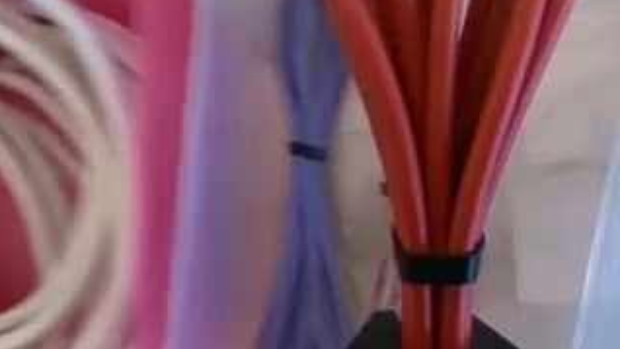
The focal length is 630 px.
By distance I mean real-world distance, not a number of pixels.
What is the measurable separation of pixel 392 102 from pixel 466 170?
0.012 m

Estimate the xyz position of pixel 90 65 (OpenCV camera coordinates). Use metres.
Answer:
(-0.058, -0.029, 0.179)

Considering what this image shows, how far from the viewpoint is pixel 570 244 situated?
0.210 m

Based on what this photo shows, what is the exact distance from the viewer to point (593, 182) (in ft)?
0.680

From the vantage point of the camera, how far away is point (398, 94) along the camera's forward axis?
7.2 cm

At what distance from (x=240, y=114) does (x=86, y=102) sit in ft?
0.210

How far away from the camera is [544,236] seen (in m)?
0.212

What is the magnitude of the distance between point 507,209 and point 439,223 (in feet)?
0.495

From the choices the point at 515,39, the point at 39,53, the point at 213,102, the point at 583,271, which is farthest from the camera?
the point at 213,102

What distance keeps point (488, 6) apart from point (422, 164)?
0.020 meters

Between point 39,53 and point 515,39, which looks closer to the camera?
point 515,39

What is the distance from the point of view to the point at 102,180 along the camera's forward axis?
0.187 m

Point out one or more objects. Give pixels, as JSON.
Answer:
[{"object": "bundled red cable", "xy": [433, 117]}]

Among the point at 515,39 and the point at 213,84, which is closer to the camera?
the point at 515,39

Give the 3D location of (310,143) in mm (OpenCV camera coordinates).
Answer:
(1, -11, 226)

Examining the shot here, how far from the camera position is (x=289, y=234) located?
0.230 meters

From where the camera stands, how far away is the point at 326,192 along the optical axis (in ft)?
0.745

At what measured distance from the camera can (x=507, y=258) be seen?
216 millimetres
